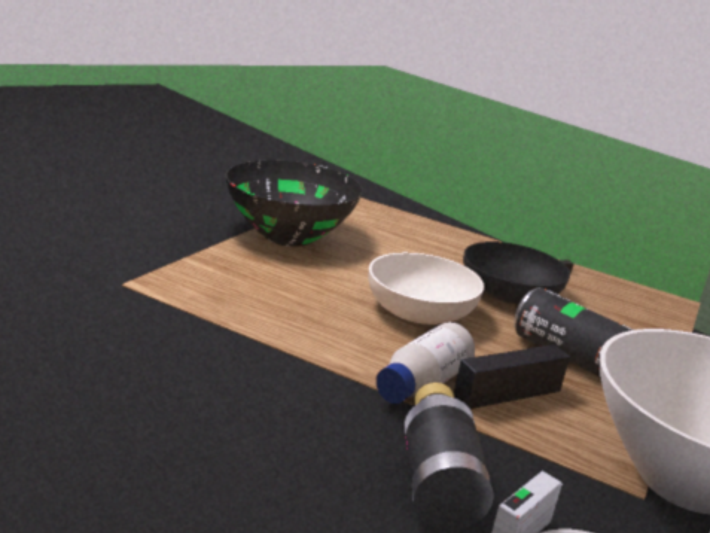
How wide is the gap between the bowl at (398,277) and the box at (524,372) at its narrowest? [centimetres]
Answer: 8.7
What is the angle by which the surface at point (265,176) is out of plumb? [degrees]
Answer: 25
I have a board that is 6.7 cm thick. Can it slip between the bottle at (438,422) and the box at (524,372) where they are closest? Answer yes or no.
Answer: No
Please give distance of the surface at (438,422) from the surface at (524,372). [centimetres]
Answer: 14.7
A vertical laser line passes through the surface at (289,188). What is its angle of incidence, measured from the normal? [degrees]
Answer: 56
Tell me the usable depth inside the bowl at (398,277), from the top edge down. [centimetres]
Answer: 3.7
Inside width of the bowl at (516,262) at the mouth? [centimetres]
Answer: 11.6
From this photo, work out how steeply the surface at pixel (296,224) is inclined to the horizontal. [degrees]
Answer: 58
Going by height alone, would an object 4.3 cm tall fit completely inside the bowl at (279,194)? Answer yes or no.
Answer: Yes
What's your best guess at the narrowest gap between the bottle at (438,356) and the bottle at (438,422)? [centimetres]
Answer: 1.0
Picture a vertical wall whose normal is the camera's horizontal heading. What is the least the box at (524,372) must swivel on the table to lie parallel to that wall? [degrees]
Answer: 26
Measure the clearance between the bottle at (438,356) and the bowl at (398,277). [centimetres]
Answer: 3.5
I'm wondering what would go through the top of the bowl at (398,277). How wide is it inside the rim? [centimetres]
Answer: 11.2
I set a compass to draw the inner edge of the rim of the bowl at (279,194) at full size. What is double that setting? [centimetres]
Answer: 15.6
